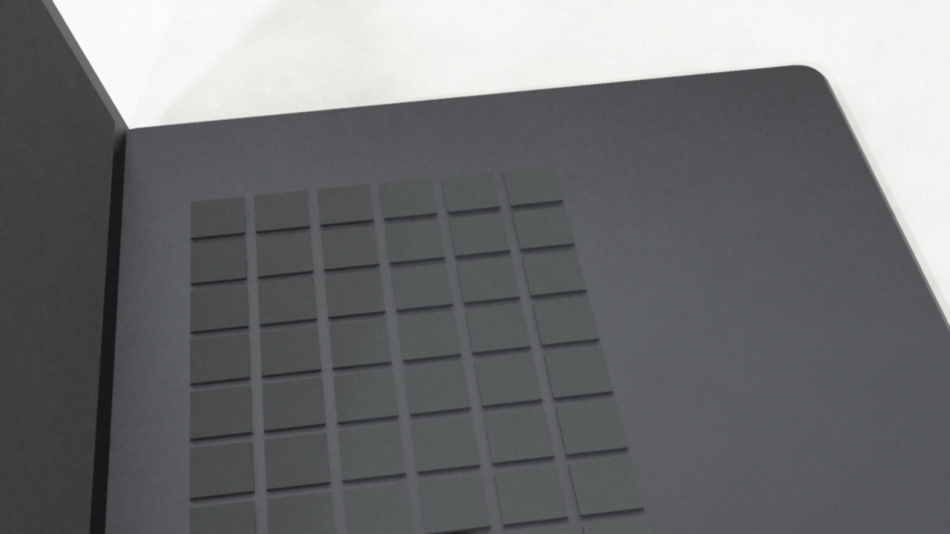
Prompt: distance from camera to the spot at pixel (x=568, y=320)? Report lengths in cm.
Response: approximately 40.9 cm

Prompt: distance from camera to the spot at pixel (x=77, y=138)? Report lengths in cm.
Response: approximately 42.4 cm

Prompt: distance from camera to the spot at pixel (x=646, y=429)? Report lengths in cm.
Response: approximately 38.3 cm

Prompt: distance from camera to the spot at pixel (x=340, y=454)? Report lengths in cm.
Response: approximately 37.7 cm

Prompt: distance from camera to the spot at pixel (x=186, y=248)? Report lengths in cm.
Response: approximately 43.4 cm

